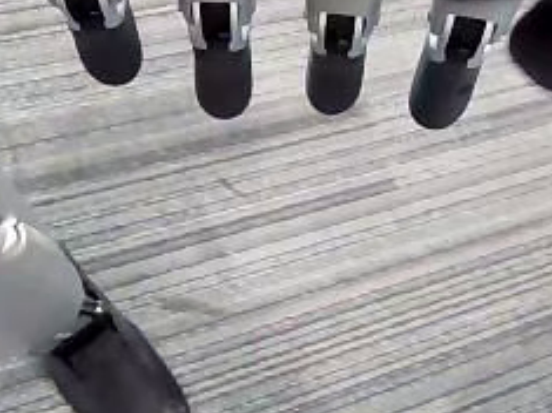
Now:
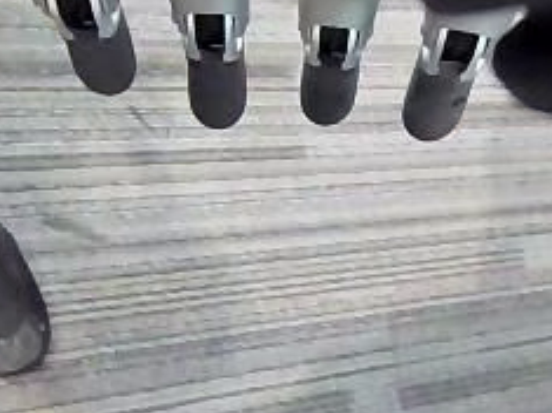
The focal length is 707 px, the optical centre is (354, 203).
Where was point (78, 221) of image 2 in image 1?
[194, 299]
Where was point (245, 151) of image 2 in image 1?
[336, 196]
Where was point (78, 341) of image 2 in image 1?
out of view
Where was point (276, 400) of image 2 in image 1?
out of view
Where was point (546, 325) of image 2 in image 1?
out of view
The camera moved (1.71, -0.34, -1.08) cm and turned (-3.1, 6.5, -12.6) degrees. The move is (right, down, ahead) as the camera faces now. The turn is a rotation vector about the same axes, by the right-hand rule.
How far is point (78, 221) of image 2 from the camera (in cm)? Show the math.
Match in image 1: (194, 299)
Lens distortion: small
Corrected for the turn = (194, 299) rotated by (3.1, -6.5, 12.6) degrees = (95, 216)
Shift in x = 95 - 78 = 17 px
Pixels from centre = 95 - 354 = -259 px
Depth = (focal length * move right - pixels from centre * move ahead) / shift = (707 * 1.71 - (-259) * (-1.08)) / 17 = (1208.97 - 279.72) / 17 = 929.25 / 17 = 54.7 cm
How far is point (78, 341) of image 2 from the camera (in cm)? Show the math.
Match in image 1: out of view, so can't triangulate
Depth by eye: about 54.0 cm
